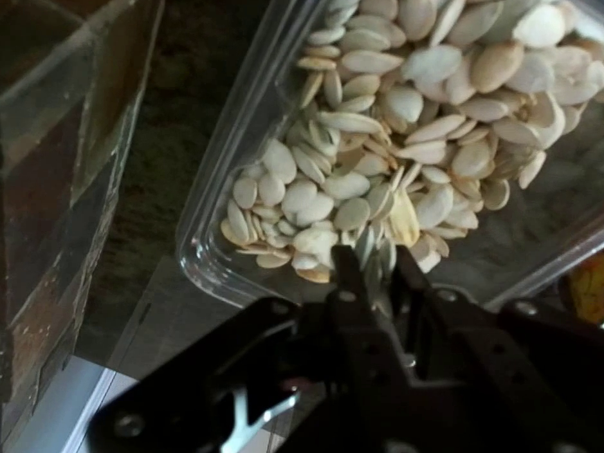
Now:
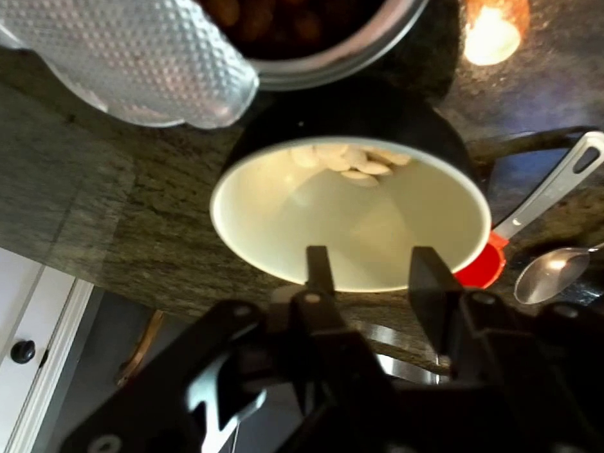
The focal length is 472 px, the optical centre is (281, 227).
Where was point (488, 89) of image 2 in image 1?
out of view
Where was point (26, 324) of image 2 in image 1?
out of view
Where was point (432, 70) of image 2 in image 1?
out of view
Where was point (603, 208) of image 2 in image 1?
out of view
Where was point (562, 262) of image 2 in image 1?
out of view
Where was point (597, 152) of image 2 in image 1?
out of view
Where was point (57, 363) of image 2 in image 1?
out of view
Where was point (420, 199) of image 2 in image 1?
out of view
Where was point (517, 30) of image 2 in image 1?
out of view
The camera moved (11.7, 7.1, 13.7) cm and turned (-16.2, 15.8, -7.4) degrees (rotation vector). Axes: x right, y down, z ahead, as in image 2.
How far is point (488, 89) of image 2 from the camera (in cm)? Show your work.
Same point in image 1: out of view, so can't triangulate
Depth ~ 20.7 cm
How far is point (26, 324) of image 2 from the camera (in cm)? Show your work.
Same point in image 1: out of view, so can't triangulate
Depth ~ 148.0 cm
